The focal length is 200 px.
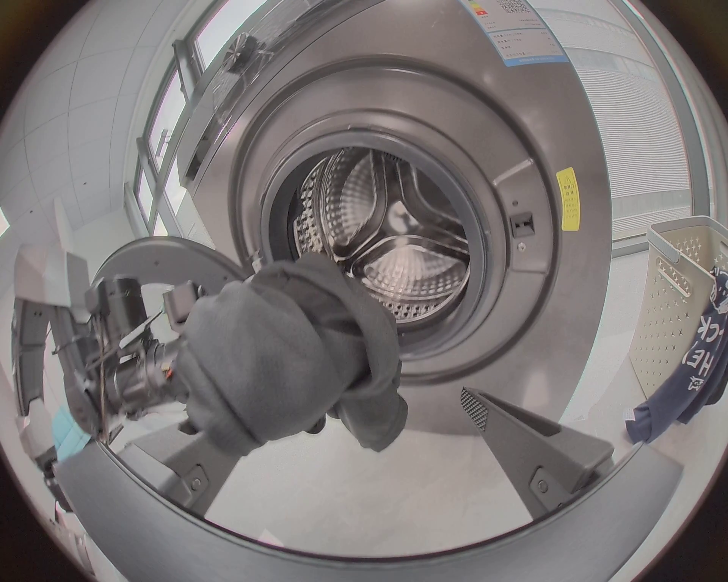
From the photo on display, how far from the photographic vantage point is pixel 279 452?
50.3cm

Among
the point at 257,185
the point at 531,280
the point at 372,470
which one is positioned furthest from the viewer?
the point at 372,470

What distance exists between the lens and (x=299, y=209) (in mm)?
307

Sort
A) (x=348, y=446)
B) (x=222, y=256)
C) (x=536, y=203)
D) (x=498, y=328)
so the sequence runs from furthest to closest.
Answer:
(x=348, y=446) → (x=222, y=256) → (x=498, y=328) → (x=536, y=203)

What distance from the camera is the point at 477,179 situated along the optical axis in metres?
0.146

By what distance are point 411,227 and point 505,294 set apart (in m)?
0.326

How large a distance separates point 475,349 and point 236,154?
0.425 meters

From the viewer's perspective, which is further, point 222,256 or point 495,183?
point 222,256

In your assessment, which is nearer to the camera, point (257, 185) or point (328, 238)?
point (257, 185)

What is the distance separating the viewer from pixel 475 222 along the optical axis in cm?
16.2

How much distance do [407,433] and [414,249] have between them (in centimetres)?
48.6

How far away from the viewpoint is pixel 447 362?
26.6 cm

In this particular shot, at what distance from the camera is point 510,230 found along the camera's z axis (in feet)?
0.504

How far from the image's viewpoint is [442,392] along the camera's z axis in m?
0.298

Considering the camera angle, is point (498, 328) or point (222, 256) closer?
point (498, 328)

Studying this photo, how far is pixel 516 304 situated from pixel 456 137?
0.585 feet

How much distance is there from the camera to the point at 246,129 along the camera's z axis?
7.27 inches

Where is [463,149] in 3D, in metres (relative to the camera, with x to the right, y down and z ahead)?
(0.086, -0.122, 0.137)

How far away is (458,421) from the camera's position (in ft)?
1.101

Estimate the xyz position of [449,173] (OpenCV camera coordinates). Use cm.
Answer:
(7.5, -10.3, 14.9)

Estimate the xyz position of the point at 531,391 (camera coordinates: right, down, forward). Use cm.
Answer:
(25.9, 15.7, 22.7)

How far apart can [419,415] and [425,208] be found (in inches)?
18.29

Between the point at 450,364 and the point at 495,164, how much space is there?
25.4 cm
